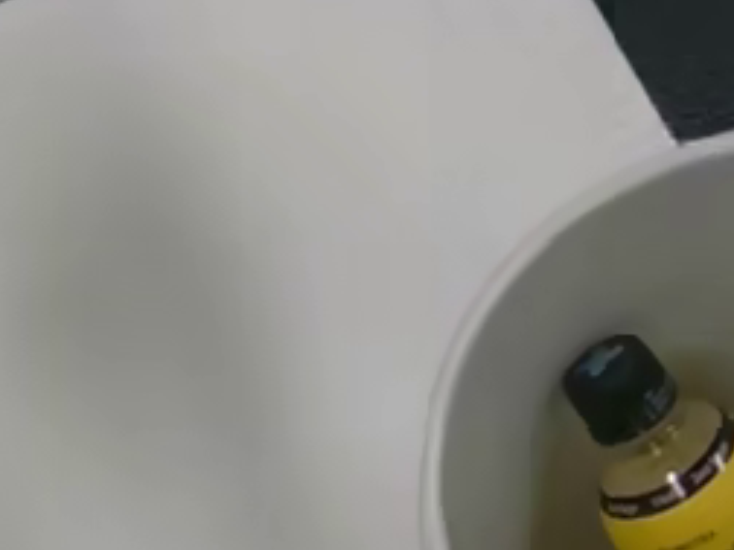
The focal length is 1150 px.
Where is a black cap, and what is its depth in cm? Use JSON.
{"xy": [621, 385], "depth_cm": 36.5}
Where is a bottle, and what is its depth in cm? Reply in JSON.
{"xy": [715, 522], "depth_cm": 36.2}
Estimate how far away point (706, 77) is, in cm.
153.9
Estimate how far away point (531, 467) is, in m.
0.393
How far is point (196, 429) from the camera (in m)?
0.596
